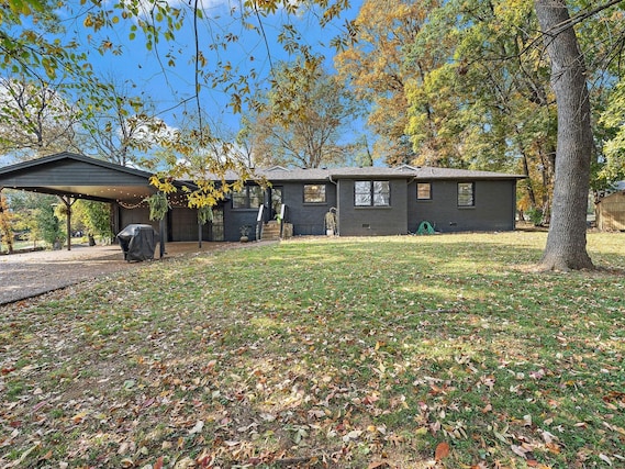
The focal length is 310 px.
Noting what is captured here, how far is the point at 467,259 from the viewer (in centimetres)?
756

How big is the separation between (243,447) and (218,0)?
4.19 m

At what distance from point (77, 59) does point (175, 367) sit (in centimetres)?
419

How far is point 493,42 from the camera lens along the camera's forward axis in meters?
16.1

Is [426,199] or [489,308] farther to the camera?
[426,199]

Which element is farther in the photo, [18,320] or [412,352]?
[18,320]

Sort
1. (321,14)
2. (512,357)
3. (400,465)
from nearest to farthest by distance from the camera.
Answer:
(400,465) → (512,357) → (321,14)

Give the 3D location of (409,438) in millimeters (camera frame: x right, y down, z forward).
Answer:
(643, 1356, 2022)

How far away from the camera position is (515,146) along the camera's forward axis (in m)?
20.0

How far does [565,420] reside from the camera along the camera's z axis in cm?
208

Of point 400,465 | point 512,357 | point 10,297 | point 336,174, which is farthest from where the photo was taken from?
point 336,174

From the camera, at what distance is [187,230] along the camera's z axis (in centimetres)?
1833

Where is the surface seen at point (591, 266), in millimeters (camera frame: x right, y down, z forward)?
(5447, 622, 5873)

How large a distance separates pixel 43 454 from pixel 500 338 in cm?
398

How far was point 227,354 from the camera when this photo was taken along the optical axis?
3.31 meters

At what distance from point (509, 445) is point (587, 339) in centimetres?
208

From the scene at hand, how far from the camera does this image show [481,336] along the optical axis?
10.9 feet

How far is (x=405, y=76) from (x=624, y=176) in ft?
49.0

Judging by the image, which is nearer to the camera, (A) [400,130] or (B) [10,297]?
(B) [10,297]

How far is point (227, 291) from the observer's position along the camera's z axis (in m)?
5.69

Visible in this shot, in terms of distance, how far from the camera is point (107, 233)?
18807 mm

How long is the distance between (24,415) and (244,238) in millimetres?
13035

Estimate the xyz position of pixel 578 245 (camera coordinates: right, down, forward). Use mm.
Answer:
(5153, 213, 5836)
